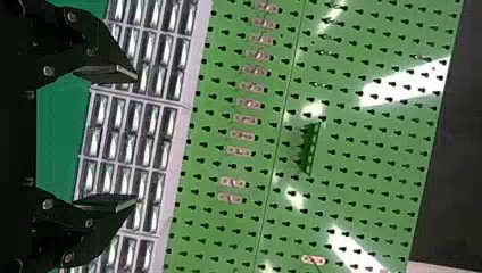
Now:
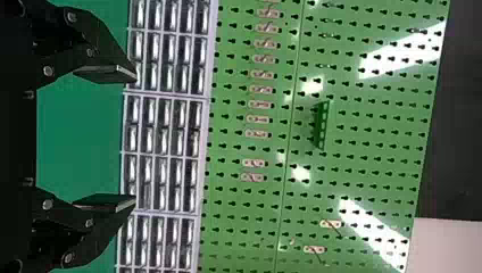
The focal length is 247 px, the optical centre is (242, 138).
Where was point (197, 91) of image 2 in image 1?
[173, 97]
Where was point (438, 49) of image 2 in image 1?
[442, 79]
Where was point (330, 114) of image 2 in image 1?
[321, 137]
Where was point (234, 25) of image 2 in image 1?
[227, 32]
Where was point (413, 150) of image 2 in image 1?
[410, 185]
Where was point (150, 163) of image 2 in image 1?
[111, 172]
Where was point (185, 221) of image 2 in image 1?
[144, 242]
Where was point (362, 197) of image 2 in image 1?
[350, 232]
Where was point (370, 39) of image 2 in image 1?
[370, 61]
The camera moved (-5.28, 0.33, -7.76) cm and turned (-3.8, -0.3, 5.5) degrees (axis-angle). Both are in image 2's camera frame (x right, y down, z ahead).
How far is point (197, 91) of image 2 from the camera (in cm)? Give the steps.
In image 1: (173, 97)
Lens distortion: small
Corrected for the turn = (173, 97) rotated by (3.8, 0.3, -5.5) degrees = (169, 87)
Parallax in x = 169 − 197 = -28 px
Pixels from centre = 169 − 242 = -73 px
Depth = (focal length × move right − pixels from centre × move ahead) / parallax = (247 × (-5.28) − (-73) × (-7.76)) / (-28) = (-1304.16 − 566.48) / (-28) = -1870.64 / (-28) = 66.8 cm
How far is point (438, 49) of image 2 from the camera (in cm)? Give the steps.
In image 1: (442, 79)
Lens distortion: small
Corrected for the turn = (442, 79) rotated by (3.8, 0.3, -5.5) degrees = (441, 41)
Parallax in y = 41 − 49 = -8 px, too small to triangulate
Depth by eye ≈ 84.2 cm
